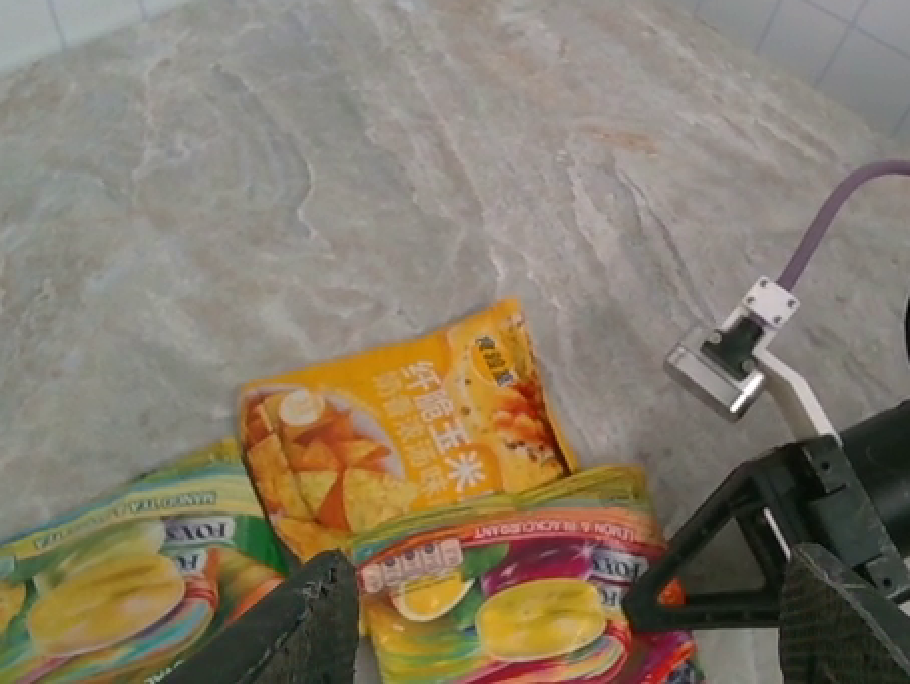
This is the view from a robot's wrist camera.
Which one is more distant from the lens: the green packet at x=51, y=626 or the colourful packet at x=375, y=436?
colourful packet
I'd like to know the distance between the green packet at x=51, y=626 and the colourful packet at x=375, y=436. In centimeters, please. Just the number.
14.0
